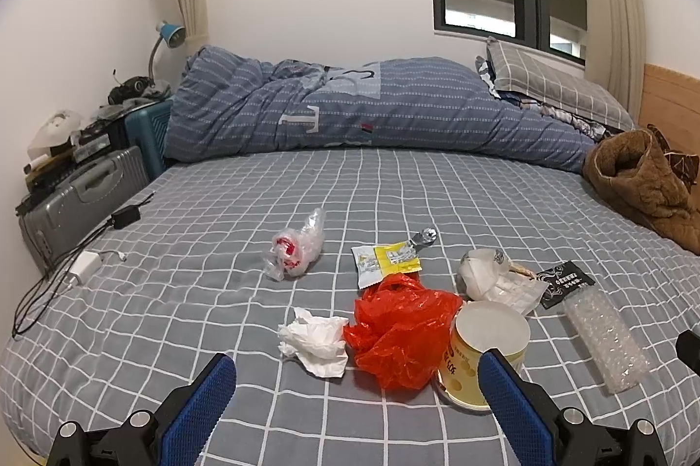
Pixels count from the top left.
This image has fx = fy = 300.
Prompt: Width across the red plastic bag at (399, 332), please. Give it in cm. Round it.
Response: It's about 8 cm across.

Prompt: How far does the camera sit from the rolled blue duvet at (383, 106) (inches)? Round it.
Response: Looks like 31 in.

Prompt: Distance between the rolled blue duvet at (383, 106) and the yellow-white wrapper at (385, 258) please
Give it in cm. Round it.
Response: approx 62 cm

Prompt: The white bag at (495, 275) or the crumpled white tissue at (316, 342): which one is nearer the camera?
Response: Pretty sure it's the crumpled white tissue.

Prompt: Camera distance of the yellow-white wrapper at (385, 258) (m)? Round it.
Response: Close to 0.37 m.

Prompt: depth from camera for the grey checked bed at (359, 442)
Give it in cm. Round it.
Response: Estimated at 21 cm.

